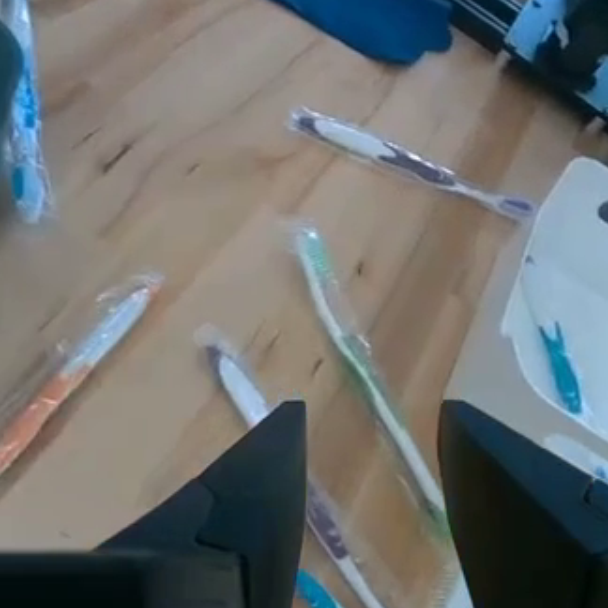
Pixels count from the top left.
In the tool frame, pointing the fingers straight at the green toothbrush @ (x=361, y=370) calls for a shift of 0.3 inches to the right and 3.5 inches down.
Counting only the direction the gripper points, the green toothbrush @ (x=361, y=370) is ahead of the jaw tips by 8.1 inches.
